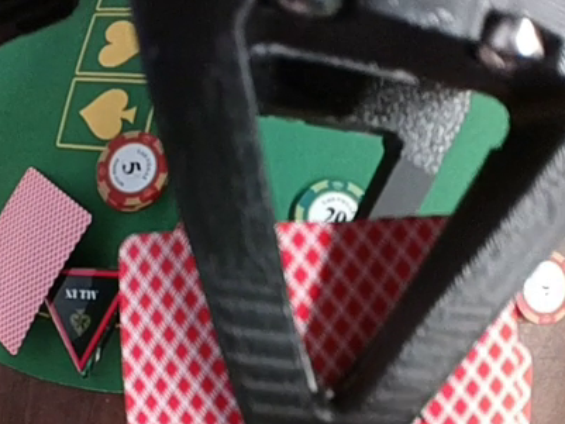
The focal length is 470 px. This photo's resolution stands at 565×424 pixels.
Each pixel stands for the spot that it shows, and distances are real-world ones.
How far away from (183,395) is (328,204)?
18.0 cm

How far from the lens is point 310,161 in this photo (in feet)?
0.819

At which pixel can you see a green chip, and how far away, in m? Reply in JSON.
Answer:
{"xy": [330, 204], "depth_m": 0.240}

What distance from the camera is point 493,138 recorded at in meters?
0.250

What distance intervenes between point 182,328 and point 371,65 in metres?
0.045

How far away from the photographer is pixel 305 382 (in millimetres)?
54

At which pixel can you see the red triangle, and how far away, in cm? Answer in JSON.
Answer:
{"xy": [83, 310], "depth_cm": 22.8}

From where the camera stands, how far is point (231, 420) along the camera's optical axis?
0.214ft

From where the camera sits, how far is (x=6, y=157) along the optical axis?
254 mm

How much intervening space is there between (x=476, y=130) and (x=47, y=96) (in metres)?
0.252

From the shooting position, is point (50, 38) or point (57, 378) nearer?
point (57, 378)

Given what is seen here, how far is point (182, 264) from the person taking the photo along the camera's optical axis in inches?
2.73

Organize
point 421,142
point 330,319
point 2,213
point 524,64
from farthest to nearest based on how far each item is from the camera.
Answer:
point 2,213
point 421,142
point 330,319
point 524,64

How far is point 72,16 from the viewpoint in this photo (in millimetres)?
269

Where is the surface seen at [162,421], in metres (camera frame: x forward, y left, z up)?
(0.066, 0.019, -0.032)

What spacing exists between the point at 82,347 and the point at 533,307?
0.234 metres

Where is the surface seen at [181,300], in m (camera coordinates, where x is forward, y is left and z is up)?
(0.068, 0.015, -0.013)

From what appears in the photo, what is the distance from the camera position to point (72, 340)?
0.741 ft

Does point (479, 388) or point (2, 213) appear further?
point (2, 213)

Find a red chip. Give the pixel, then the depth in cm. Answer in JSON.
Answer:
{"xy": [131, 169], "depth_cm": 24.0}
